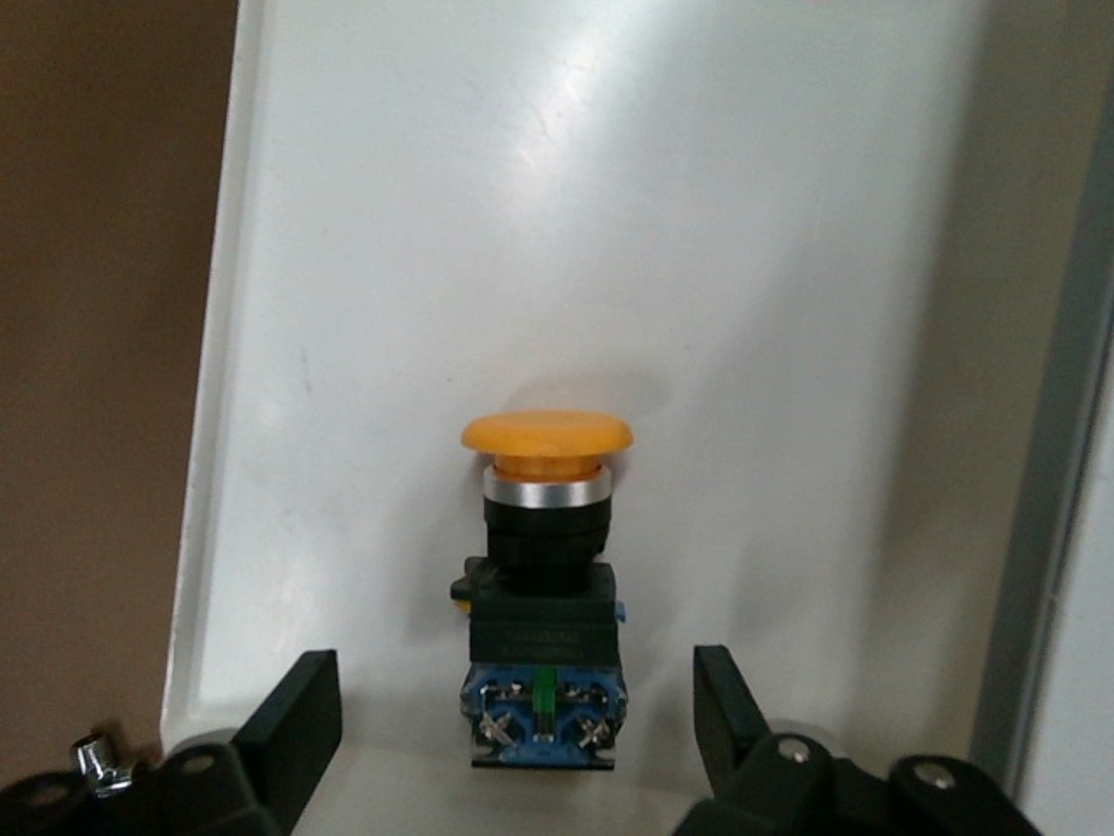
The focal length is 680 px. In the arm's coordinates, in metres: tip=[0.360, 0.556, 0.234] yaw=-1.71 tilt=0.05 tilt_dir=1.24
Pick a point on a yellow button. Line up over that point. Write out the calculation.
Yellow button: pixel (540, 444)
Spot straight below the gripper: (516, 666)
Offset right in the image ≈ 0.007 m
Offset up in the image ≈ 0.056 m
Image right, in the arm's axes = (cos(yaw), sin(yaw)) = (cos(-1.71), sin(-1.71)) = (-0.139, -0.990)
Image up, in the arm's axes = (-sin(yaw), cos(yaw)) = (0.990, -0.139)
Move = offset right × image right + offset up × image up = 0.007 × (-0.139, -0.990) + 0.056 × (0.990, -0.139) = (0.054, -0.015) m
New position = tip + move = (0.360, 0.556) + (0.054, -0.015) = (0.414, 0.541) m
Length of the move = √(0.054² + (-0.015)²) = 0.056 m
Already lined up (within 0.02 m)? 0.056 ≥ 0.02, so no
